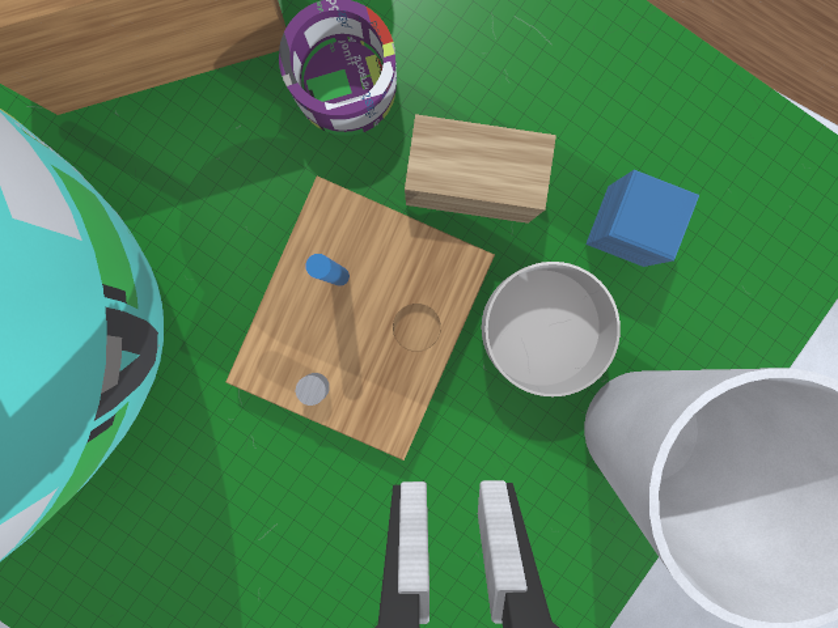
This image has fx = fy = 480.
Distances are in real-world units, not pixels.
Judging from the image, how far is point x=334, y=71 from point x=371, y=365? 14.4 centimetres
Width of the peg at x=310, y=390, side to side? 1.3 centimetres
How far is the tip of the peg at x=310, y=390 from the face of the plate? 1.0 centimetres
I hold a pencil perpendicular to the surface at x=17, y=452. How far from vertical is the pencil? 88 deg
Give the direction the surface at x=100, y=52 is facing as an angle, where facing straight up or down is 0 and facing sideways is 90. 90 deg
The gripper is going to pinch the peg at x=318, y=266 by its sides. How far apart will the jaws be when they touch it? 0.9 centimetres
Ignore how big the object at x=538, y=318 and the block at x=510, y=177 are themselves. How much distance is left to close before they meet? 2.2 centimetres
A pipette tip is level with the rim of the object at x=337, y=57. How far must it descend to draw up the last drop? 2.4 centimetres
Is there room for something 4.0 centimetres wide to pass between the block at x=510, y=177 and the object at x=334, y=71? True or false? false
